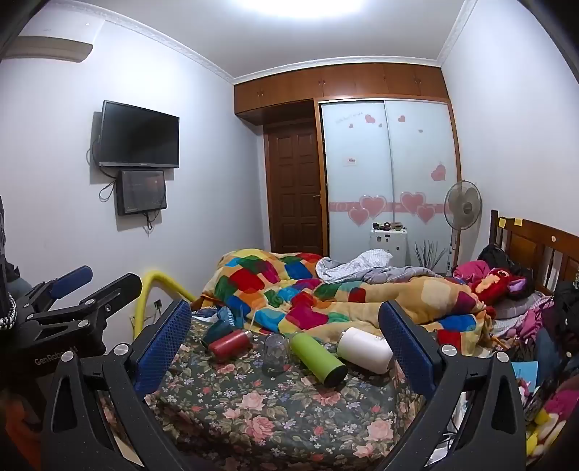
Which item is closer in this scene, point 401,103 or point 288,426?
point 288,426

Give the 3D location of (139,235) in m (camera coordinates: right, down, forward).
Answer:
(-1.006, -0.028, 1.353)

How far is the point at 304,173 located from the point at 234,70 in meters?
1.706

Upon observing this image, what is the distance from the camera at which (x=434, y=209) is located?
194.5cm

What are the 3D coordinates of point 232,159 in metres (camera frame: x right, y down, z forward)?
(-0.598, -0.947, 2.507)

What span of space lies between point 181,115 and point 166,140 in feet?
1.327

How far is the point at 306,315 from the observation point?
865mm

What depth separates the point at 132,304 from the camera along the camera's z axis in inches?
49.79

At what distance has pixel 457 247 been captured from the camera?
185.1cm

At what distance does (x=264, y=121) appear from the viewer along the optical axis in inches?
113.24

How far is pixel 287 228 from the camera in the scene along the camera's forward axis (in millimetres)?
3264

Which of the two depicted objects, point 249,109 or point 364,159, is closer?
point 364,159

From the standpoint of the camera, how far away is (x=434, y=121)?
174.3 centimetres

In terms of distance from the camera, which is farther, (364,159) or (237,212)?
(237,212)

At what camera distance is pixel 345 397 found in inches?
15.02

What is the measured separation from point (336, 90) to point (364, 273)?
81.63 inches

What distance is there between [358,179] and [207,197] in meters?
1.566
